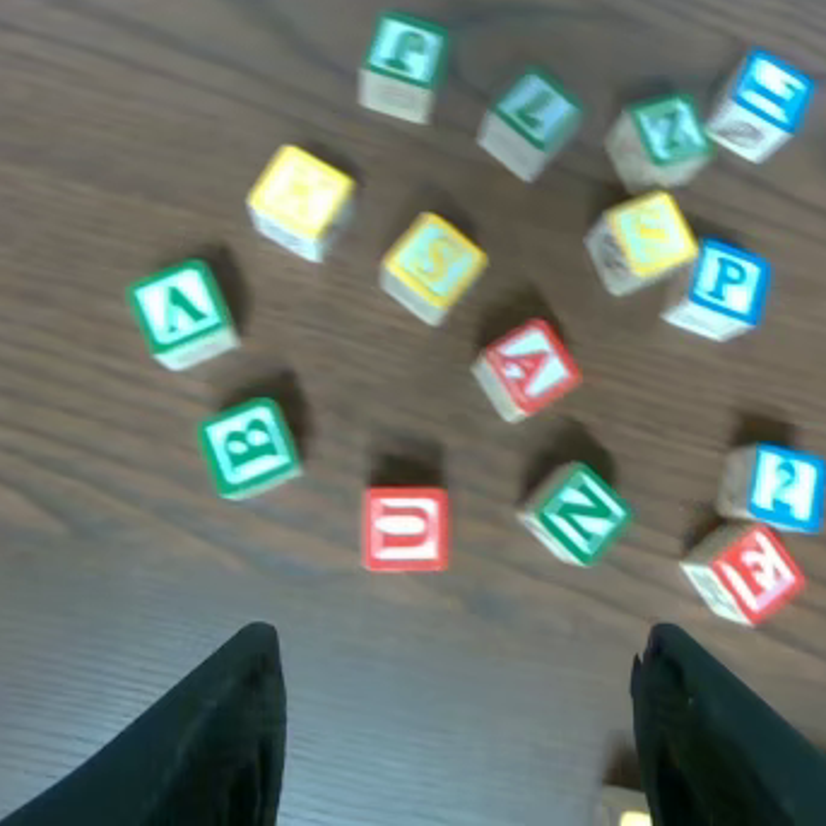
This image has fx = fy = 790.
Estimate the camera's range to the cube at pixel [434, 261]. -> 0.311 metres
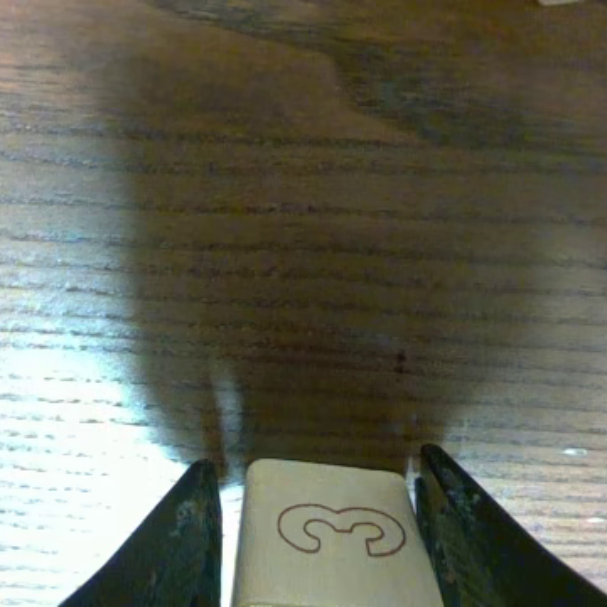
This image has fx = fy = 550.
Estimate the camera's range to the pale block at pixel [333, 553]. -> 0.080 metres
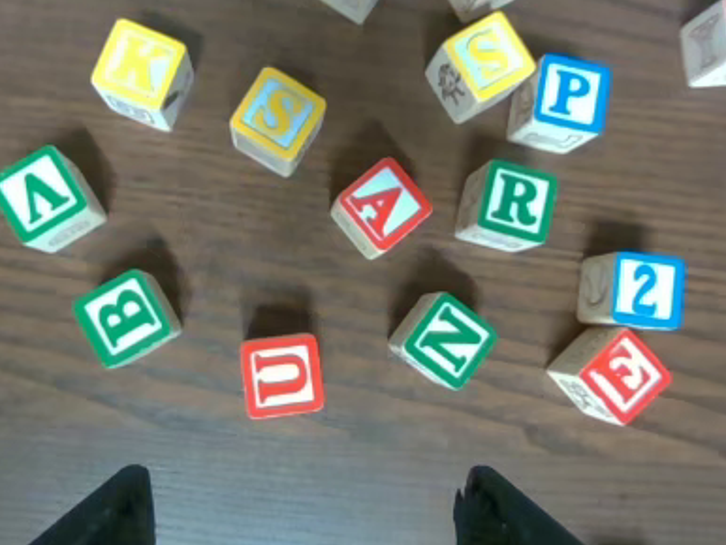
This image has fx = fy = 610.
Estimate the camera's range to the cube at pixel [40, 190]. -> 0.240 metres
